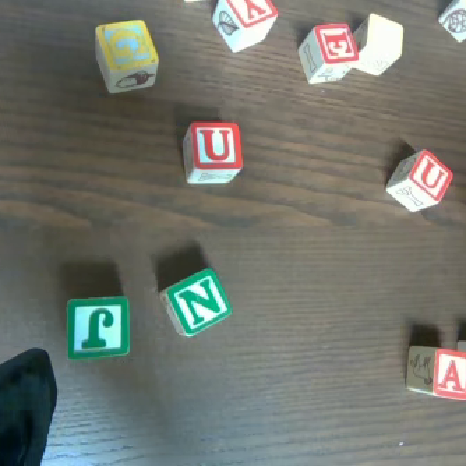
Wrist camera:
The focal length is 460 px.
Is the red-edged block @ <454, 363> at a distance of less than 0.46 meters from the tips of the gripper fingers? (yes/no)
Yes
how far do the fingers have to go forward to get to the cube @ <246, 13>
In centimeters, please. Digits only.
26
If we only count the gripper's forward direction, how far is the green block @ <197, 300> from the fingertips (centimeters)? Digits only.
14
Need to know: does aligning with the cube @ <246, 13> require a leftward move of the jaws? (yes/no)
Yes
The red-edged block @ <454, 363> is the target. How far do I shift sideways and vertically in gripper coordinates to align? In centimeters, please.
right: 12; down: 15
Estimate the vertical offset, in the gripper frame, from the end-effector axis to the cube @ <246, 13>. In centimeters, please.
up: 6
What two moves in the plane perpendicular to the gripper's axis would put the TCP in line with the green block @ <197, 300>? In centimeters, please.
left: 4; down: 8
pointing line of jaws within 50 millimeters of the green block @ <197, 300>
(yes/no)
No
